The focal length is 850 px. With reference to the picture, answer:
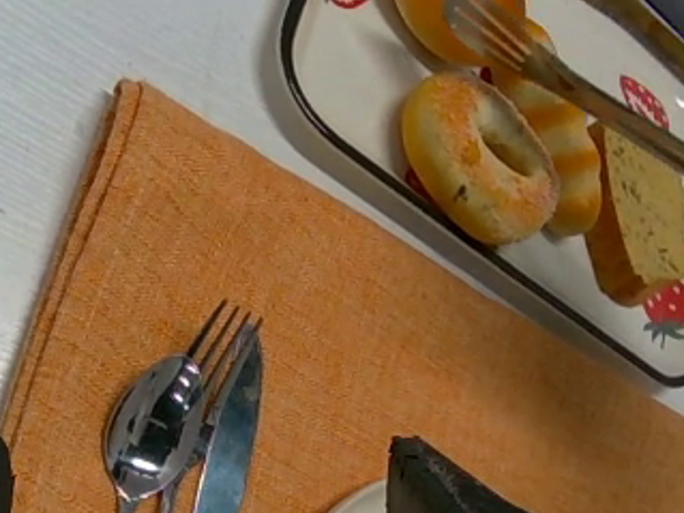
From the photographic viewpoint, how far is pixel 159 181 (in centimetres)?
32.2

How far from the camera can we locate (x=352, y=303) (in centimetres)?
38.7

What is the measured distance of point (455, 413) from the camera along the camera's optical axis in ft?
1.366

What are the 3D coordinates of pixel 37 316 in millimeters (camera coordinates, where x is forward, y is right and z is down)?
(291, -109, 21)

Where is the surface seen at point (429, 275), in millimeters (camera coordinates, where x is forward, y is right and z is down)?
(424, 42, 10)

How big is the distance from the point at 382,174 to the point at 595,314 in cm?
18.9

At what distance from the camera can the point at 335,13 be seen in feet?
1.481

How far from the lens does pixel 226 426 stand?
0.328m

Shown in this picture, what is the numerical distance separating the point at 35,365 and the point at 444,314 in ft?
0.700

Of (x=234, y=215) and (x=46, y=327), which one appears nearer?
(x=46, y=327)

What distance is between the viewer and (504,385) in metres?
0.444

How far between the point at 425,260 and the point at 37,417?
21.5 cm

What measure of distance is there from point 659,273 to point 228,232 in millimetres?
315

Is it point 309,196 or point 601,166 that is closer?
point 309,196

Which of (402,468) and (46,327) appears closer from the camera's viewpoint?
(402,468)

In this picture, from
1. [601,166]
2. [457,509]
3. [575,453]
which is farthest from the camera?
[601,166]

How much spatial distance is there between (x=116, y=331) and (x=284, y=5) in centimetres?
20.5

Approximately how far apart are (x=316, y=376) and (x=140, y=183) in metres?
0.114

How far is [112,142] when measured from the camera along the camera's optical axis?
315 mm

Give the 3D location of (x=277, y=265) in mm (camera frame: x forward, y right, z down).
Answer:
(363, -28, 4)

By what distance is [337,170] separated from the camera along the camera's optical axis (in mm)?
419

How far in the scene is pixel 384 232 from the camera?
1.342ft

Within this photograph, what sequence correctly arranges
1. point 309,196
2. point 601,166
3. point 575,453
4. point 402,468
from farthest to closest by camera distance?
point 601,166 > point 575,453 > point 309,196 > point 402,468
